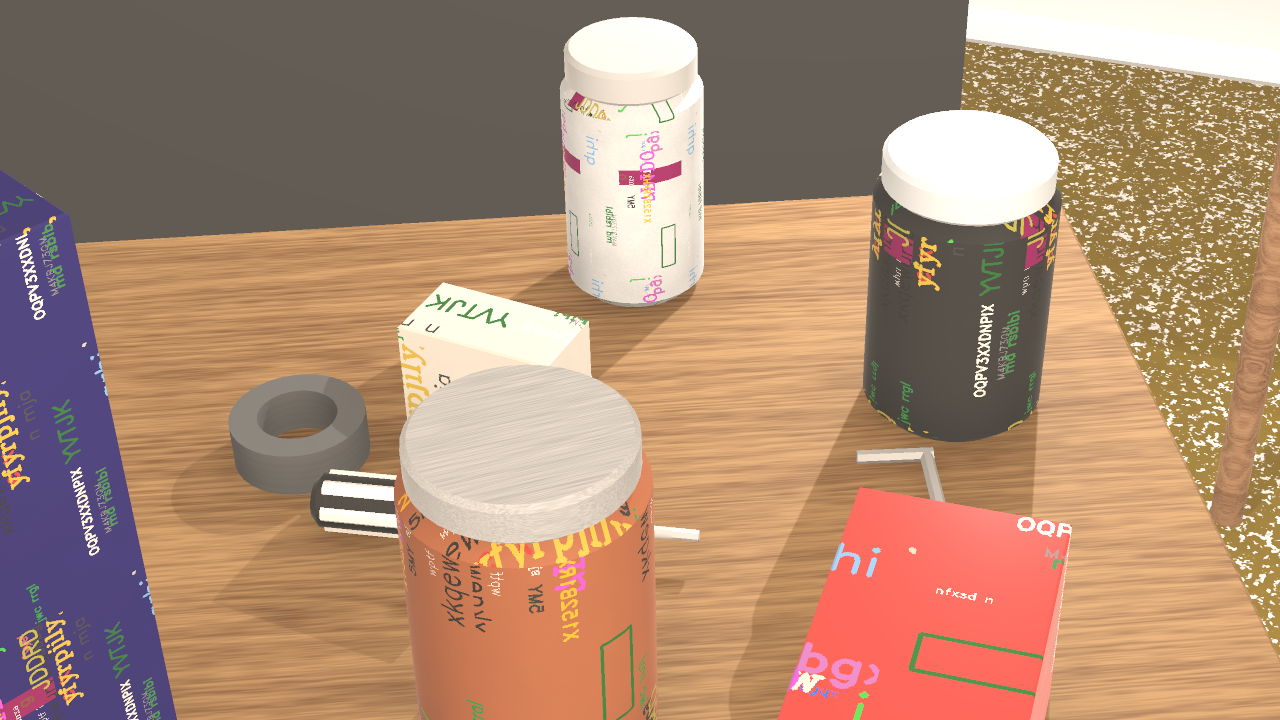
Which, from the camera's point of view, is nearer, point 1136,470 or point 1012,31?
point 1136,470

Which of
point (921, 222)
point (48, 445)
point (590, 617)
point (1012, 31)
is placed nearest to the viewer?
point (48, 445)

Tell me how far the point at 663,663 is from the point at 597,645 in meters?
0.095

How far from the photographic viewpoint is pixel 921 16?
3.888 feet

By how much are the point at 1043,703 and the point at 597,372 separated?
273 mm

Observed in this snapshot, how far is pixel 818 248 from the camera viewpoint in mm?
941

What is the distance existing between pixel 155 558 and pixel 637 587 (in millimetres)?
229

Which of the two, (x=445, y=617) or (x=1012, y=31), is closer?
(x=445, y=617)

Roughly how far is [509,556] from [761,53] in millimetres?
642

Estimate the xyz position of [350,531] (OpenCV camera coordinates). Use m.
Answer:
(-0.110, 0.065, 0.777)

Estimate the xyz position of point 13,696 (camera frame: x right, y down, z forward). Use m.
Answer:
(-0.187, 0.101, 0.610)

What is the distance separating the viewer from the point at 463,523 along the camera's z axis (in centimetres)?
60.2

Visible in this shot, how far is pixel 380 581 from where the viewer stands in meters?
0.759

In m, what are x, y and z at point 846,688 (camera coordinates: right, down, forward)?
(0.061, 0.096, 0.599)

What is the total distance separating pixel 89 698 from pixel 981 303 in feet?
1.166

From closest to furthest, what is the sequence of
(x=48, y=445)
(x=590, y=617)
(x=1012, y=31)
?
(x=48, y=445)
(x=590, y=617)
(x=1012, y=31)

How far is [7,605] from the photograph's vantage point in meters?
0.594

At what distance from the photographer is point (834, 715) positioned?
1.938ft

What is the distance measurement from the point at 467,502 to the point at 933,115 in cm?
29.4

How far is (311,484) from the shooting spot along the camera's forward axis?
0.801 m

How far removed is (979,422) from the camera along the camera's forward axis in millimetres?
808

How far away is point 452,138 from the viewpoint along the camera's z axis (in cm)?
120.6

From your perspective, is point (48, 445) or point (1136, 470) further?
point (1136, 470)
